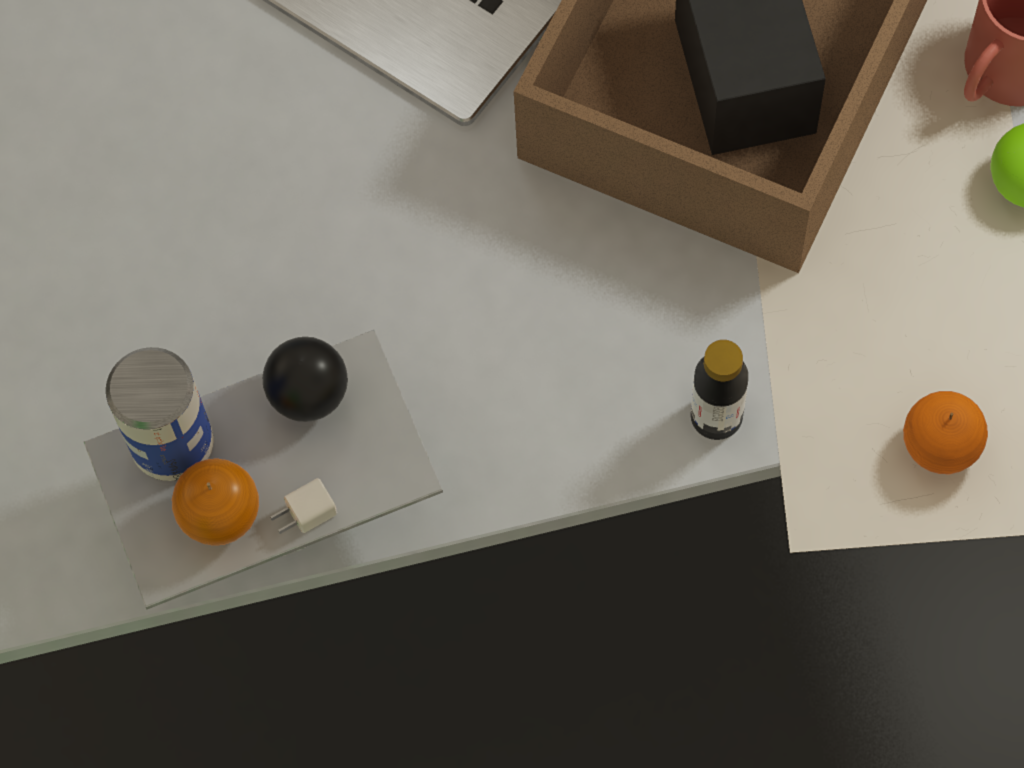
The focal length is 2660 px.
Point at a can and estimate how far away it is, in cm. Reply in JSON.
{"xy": [159, 412], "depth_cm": 197.7}
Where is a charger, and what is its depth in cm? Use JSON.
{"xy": [308, 506], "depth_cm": 205.0}
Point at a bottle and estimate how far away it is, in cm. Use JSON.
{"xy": [719, 391], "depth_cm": 208.0}
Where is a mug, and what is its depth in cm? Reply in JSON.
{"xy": [996, 53], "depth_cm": 218.8}
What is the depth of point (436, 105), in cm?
227.9
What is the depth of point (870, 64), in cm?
215.8
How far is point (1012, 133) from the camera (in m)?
2.20
